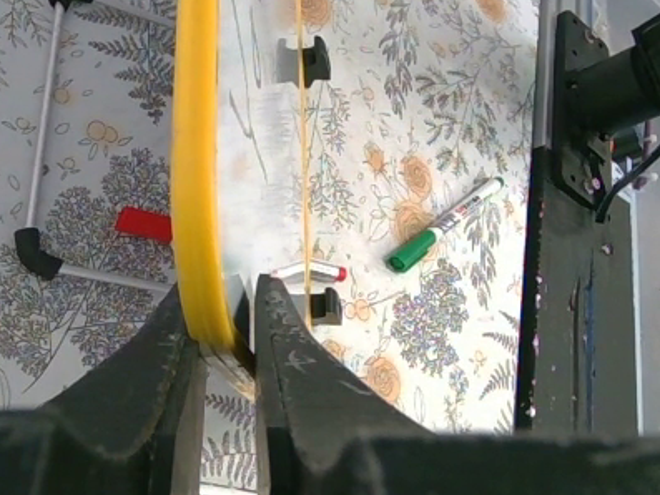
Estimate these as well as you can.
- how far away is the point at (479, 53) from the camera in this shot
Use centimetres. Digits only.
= 59.0
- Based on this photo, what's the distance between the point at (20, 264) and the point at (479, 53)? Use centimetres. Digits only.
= 42.0
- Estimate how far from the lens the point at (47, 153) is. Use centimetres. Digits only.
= 32.1
